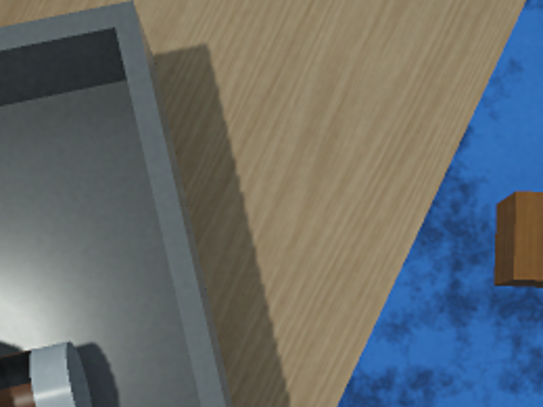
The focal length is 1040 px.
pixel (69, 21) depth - 16.3 inches
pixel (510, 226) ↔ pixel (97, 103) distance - 7.6 inches
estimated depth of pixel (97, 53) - 17.3 inches
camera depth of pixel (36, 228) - 18.7 inches
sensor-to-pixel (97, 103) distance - 19.0 inches
